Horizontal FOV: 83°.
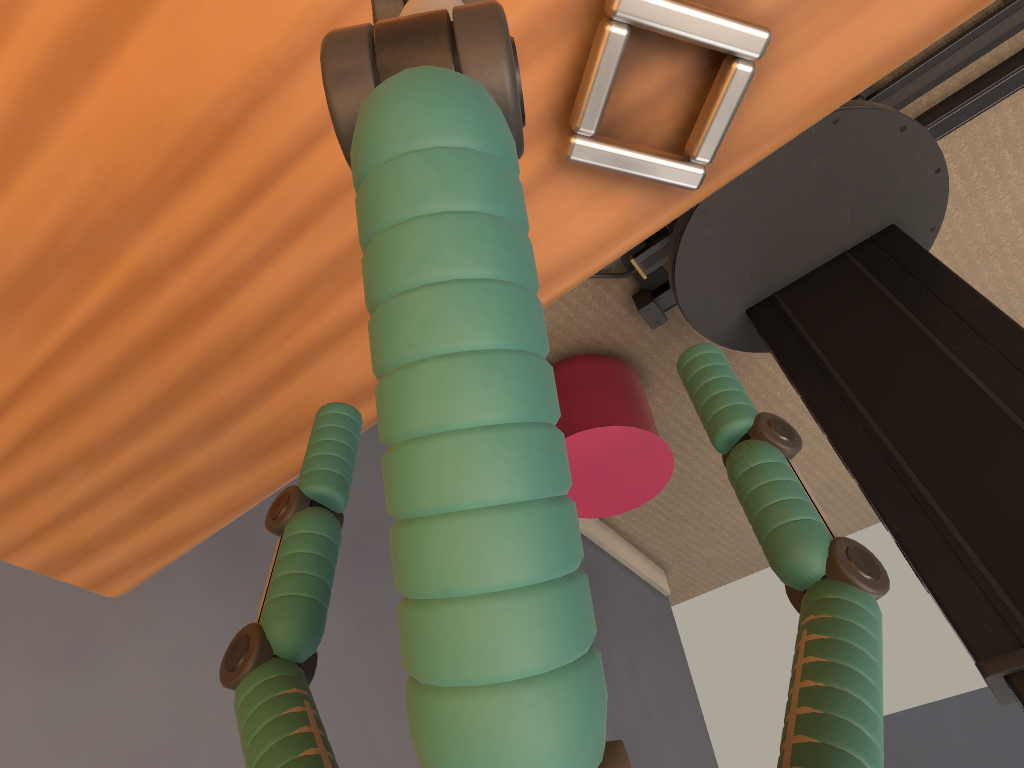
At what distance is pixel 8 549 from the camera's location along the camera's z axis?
353 millimetres

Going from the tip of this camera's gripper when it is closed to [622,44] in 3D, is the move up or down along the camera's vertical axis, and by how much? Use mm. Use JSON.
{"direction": "up", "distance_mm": 82}

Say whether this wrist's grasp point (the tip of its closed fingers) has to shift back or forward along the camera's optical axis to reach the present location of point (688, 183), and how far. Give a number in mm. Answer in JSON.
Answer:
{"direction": "forward", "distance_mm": 39}

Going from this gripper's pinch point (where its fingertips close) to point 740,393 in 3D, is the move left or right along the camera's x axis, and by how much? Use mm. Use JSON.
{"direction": "right", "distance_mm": 72}

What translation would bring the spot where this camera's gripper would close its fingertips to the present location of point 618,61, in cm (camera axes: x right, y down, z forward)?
(3.8, -7.8, 1.1)

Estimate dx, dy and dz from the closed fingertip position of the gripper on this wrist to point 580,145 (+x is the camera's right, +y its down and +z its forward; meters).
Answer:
(0.027, -0.058, 0.027)

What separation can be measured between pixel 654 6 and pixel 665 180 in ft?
0.18

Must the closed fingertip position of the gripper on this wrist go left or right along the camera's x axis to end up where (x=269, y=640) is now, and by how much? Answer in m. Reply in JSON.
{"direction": "left", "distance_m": 0.054}

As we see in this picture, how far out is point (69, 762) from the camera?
1.756 feet

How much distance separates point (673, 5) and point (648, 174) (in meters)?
0.05

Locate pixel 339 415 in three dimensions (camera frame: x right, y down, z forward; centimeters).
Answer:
(-5.7, 1.0, 19.0)

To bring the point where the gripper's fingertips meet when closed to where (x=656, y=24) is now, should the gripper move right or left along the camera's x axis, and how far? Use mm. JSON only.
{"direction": "right", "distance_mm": 48}

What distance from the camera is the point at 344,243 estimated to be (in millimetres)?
235

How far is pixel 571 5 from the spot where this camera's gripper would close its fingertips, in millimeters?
100

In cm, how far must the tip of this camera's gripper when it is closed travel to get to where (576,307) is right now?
113.2

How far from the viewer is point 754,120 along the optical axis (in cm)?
21.5

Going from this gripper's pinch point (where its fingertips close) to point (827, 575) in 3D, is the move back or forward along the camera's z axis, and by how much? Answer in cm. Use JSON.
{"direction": "back", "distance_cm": 4.3}

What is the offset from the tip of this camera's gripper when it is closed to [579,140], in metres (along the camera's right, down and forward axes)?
(0.027, -0.059, 0.026)

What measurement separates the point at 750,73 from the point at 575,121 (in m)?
0.06

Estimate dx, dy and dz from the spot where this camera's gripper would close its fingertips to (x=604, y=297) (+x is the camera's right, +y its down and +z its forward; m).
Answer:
(0.208, -0.166, 1.100)
